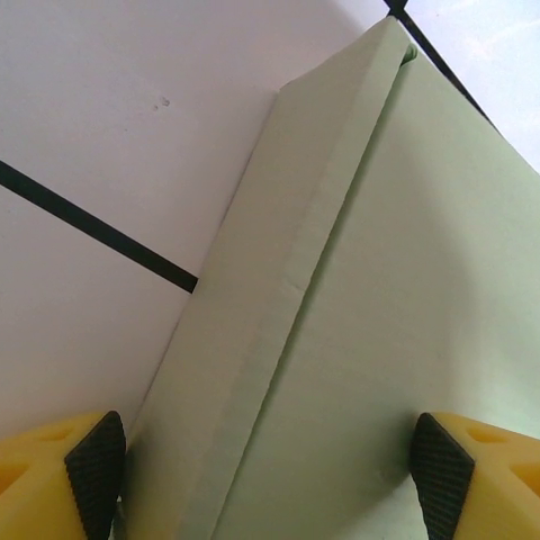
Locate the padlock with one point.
I can't see the padlock here.
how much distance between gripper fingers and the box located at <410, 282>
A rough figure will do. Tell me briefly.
The Euclidean distance from the gripper fingertips to the box located at <410, 282> is 0.04 meters.
